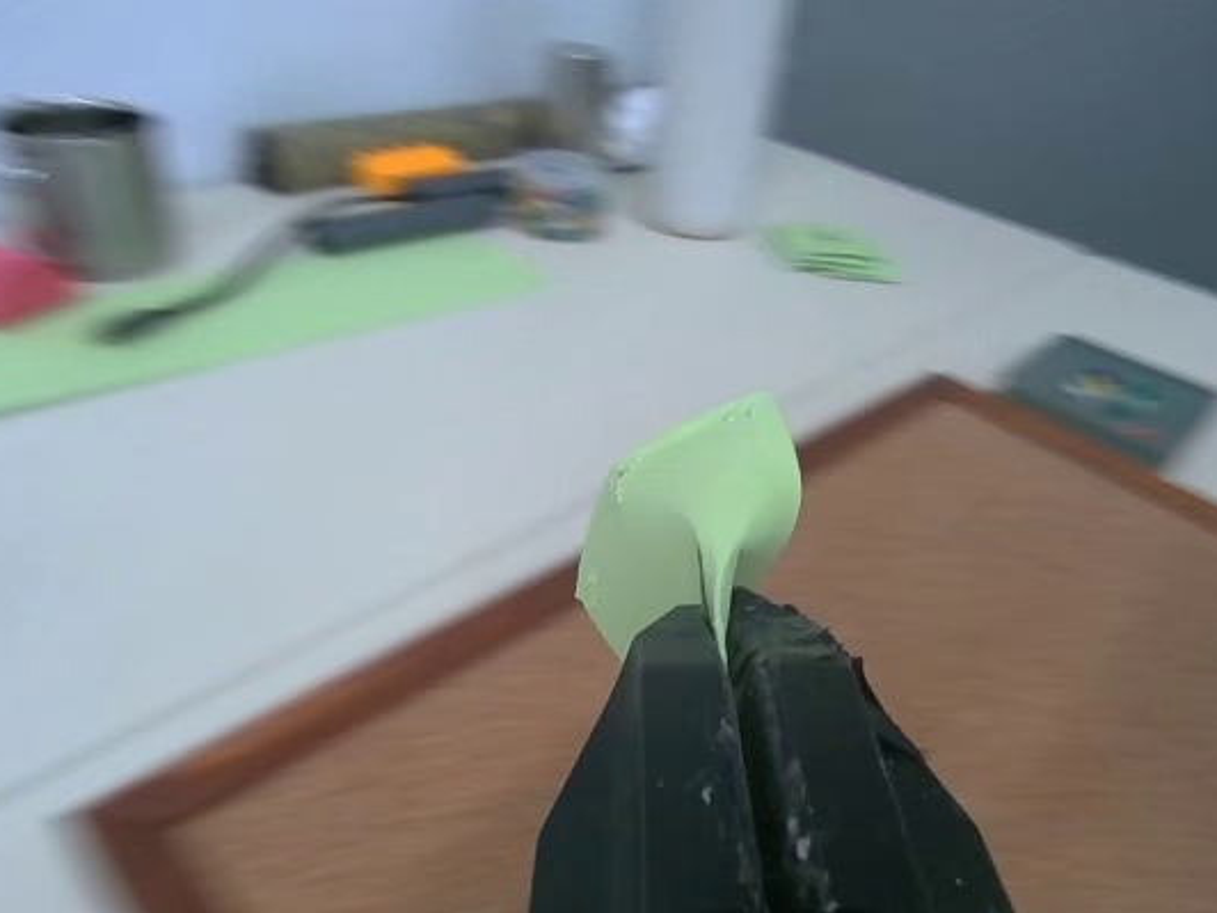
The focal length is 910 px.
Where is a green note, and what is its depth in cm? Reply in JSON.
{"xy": [691, 525], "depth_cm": 10.6}
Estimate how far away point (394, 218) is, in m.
0.543
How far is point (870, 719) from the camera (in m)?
0.072
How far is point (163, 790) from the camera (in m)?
0.221
